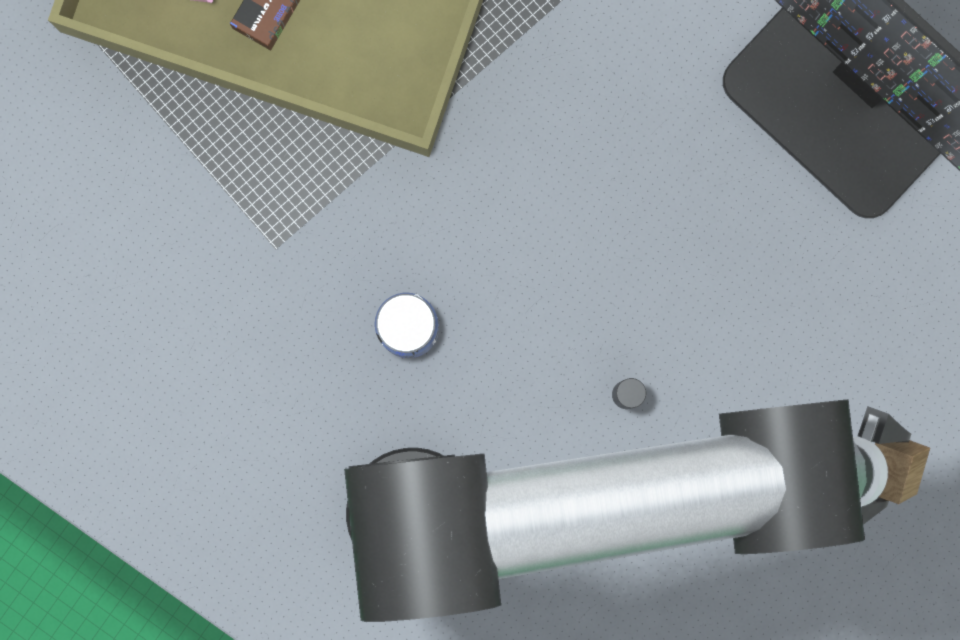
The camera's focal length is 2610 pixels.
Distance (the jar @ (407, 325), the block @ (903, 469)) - 0.54 m
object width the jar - 0.06 m
